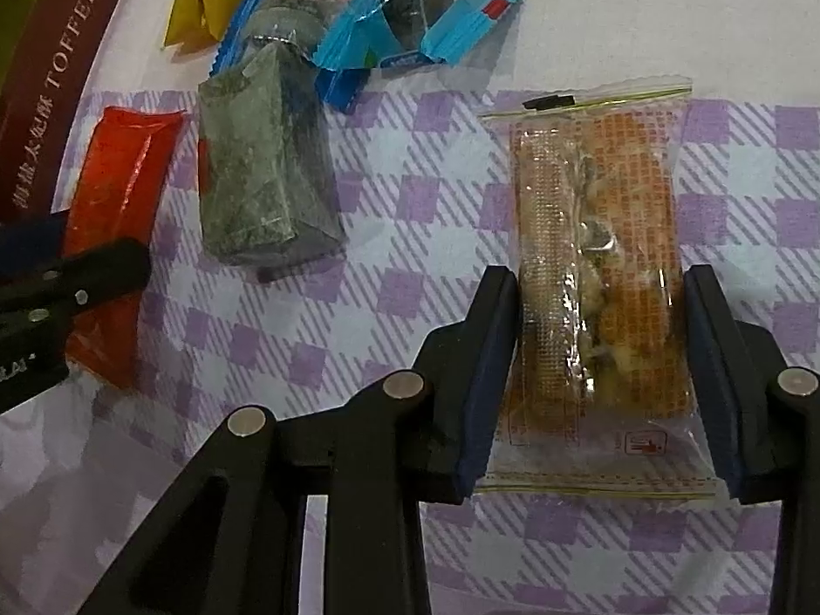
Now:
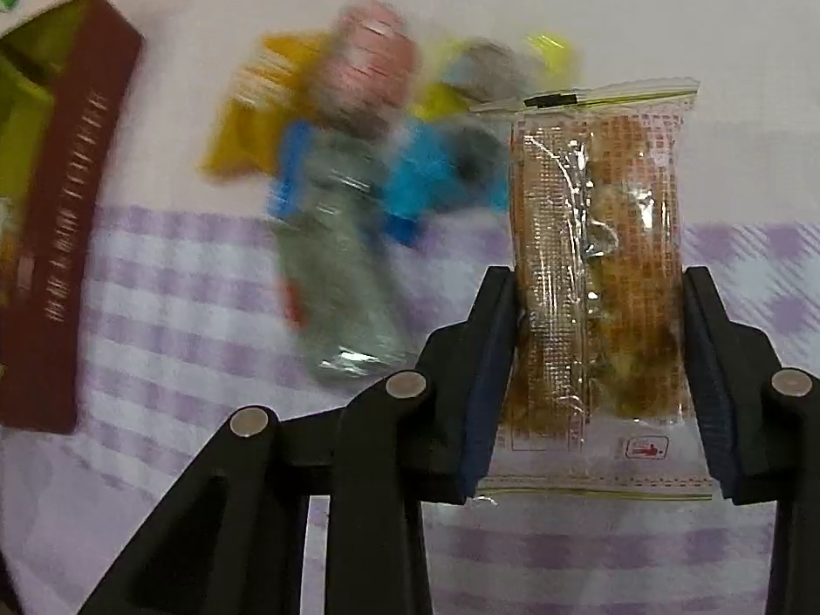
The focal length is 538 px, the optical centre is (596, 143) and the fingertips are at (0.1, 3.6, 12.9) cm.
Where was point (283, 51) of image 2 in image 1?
out of view
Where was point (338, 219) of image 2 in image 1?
[264, 74]
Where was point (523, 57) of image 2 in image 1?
out of view
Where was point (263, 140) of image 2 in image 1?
[217, 5]
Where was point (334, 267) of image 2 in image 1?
[249, 124]
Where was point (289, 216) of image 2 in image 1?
[217, 75]
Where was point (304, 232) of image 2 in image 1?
[227, 91]
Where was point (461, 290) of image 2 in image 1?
[395, 166]
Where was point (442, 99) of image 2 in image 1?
out of view
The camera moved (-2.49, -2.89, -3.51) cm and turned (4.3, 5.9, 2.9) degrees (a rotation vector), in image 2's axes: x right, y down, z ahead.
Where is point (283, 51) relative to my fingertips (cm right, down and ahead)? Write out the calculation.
Same point in image 1: out of view, so can't triangulate
Estimated depth ≈ 17.7 cm
Right of the camera ≈ -11.8 cm
Down from the camera ≈ -3.5 cm
From the fingertips = (right, down, depth) − fingertips = (-11.8, -3.5, 17.7) − (0.1, 3.6, 12.9) = (-11.9, -7.1, 4.8) cm
Between the fingers? no
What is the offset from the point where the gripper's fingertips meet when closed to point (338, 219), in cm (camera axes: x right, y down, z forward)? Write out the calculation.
Same point in image 1: (264, 74)
Lens distortion: too large to triangulate
Estimated depth ≈ 15.3 cm
Right of the camera ≈ -8.0 cm
Down from the camera ≈ 2.4 cm
From the fingertips = (right, down, depth) − fingertips = (-8.0, 2.4, 15.3) − (0.1, 3.6, 12.9) = (-8.1, -1.2, 2.4) cm
Between the fingers? no
